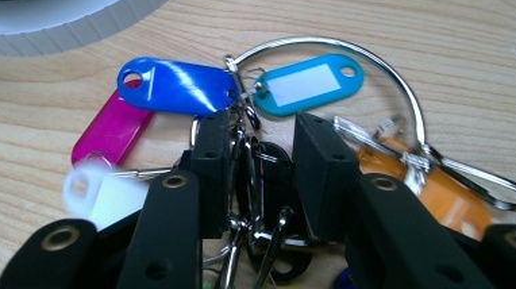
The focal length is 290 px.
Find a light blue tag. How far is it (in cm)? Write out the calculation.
Location: (299, 87)
Edges: (254, 100), (360, 69)
Size in pixels = √((360 - 254)² + (100 - 69)²) = 110 px
Actual size ≈ 4.8 cm
Depth = focal length · actual size / size in pixels = 290 · 4.8 / 110 = 12.7 cm
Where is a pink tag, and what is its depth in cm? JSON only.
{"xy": [114, 130], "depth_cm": 12.1}
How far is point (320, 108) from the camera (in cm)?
12.2
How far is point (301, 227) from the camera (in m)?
0.09
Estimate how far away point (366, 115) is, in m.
0.12
